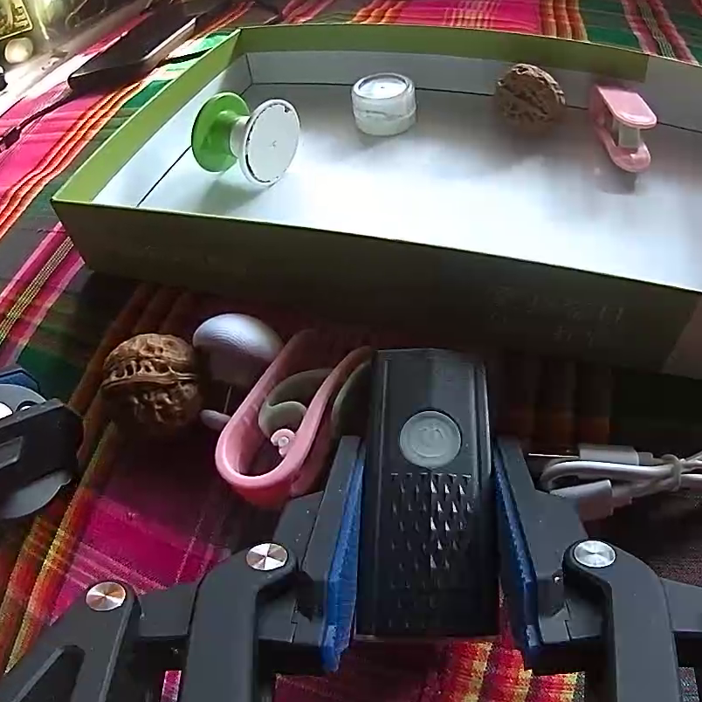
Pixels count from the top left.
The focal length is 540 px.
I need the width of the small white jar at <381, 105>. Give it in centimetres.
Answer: roughly 2.7 cm
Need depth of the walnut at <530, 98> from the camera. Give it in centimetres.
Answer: roughly 20.2 cm
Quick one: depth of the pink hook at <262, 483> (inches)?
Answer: roughly 4.4 in
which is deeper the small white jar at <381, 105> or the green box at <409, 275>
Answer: the small white jar
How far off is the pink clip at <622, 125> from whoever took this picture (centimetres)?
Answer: roughly 18.7 cm
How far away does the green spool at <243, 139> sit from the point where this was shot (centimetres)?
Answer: roughly 17.7 cm
